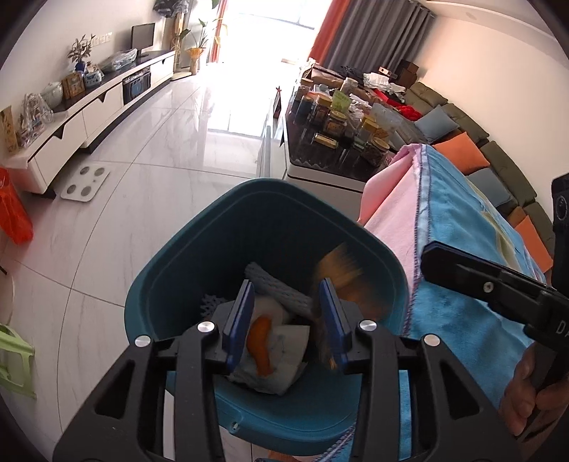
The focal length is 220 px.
The teal bin at <199, 249>: less than 30 cm from camera?
Answer: Yes
I'd like the distance from the camera to the spot at <290, 91>.
Answer: ~111.4 cm
I want to know how far the teal bin at <199, 249> is from the spot at <452, 146>.
Answer: ~204.5 cm
Say the depth of the spot at <452, 146>.
Answer: ~137.4 cm
